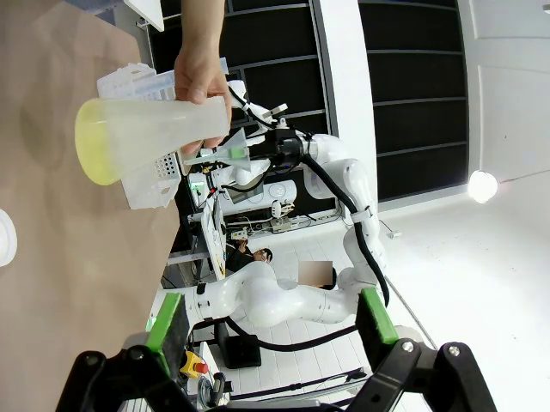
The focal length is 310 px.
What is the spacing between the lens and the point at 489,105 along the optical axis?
4548 millimetres

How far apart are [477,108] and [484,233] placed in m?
2.447

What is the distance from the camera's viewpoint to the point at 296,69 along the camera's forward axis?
442.0 centimetres

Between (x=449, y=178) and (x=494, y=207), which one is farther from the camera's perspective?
(x=449, y=178)

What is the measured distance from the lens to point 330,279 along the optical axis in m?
2.251

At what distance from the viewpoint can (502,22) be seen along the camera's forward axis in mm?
3547

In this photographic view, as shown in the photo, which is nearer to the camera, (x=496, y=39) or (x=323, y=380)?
(x=323, y=380)

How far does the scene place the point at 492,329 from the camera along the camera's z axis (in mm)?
2738

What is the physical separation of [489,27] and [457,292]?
4633mm

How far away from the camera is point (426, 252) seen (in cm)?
425.8

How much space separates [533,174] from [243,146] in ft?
18.146

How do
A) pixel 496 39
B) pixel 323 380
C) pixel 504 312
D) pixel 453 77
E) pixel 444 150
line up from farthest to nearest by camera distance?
pixel 444 150 > pixel 453 77 > pixel 496 39 > pixel 504 312 > pixel 323 380

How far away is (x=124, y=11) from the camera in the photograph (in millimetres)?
2953

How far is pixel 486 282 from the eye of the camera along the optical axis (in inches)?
133.63

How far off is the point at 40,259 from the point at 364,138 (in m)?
4.967

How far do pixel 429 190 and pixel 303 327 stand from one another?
12.856 ft

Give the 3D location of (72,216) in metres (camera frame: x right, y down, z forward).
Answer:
(-0.268, 0.006, 0.356)

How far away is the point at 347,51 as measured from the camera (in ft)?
13.606

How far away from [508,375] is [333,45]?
15.619ft

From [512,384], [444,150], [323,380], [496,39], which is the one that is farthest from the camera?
[444,150]

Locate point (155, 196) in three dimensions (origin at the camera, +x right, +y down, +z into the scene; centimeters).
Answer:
(-22.7, -2.9, 57.5)

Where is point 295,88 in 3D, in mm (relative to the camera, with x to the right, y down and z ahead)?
(341, -1908, 4547)

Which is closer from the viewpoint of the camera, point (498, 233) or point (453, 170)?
point (498, 233)
